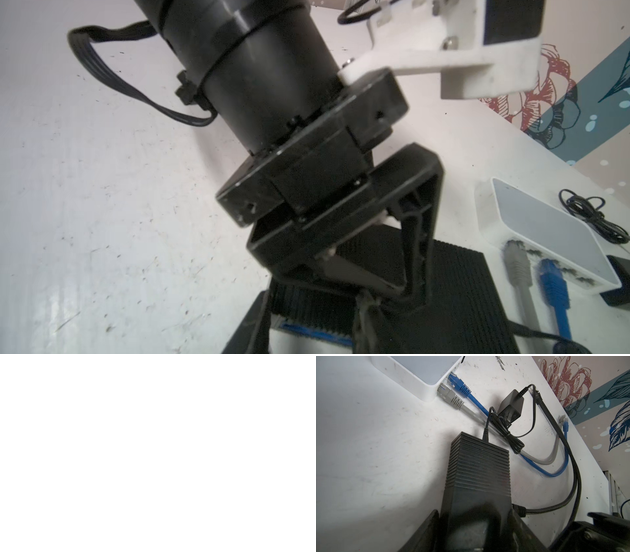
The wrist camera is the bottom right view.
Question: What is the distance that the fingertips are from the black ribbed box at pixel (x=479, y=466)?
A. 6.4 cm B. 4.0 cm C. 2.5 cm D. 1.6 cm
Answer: B

